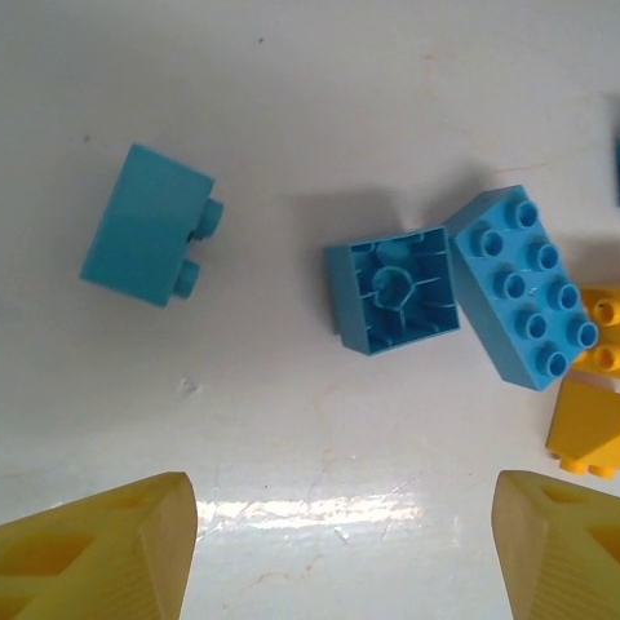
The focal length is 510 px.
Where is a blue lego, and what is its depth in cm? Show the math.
Location: (160, 207)
Edges: (130, 295), (183, 165)
Apparent span = sqrt((183 - 130)^2 + (295 - 165)^2) = 140 px
True span ≈ 3.1 cm
Distance = focal length * true span / apparent span = 510 * 3.1 / 140 = 11.3 cm
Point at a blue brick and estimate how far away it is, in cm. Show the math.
Location: (393, 297)
Edges: (334, 303), (451, 282)
Apparent span = sqrt((451 - 334)^2 + (303 - 282)^2) = 119 px
True span ≈ 3.5 cm
Distance = focal length * true span / apparent span = 510 * 3.5 / 119 = 15.0 cm
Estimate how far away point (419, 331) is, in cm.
15.2
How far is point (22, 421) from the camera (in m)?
0.132
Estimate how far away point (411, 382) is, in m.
0.174
